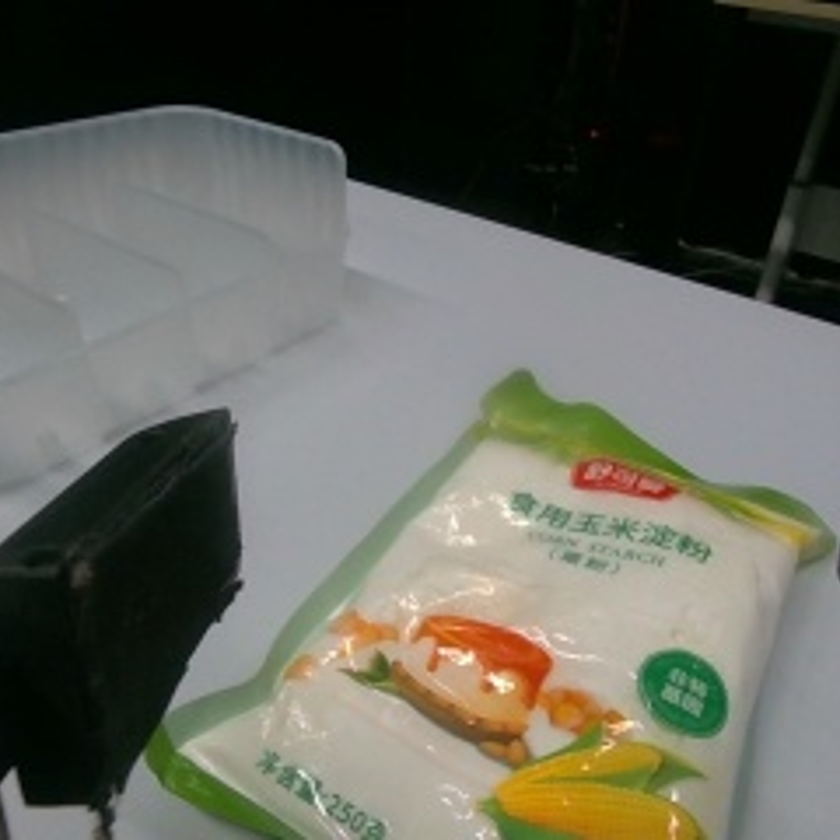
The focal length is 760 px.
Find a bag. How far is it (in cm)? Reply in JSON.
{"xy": [547, 645], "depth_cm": 21.8}
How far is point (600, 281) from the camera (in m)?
0.51
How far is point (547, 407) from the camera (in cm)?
34.0
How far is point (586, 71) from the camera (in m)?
1.95
